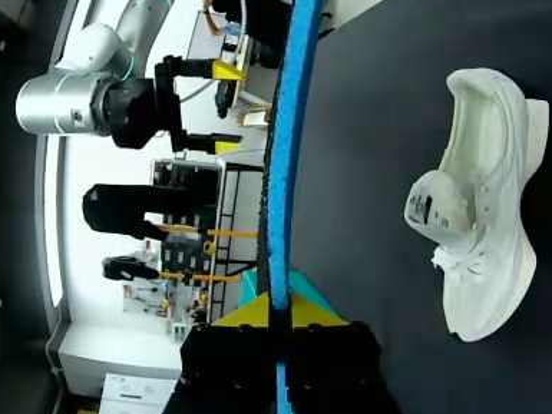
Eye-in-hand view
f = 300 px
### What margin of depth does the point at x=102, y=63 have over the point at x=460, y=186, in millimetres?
125 millimetres

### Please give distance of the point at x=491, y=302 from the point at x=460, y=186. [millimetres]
124 millimetres

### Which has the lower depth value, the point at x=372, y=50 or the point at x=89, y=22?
the point at x=372, y=50

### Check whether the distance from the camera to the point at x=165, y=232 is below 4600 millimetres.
yes

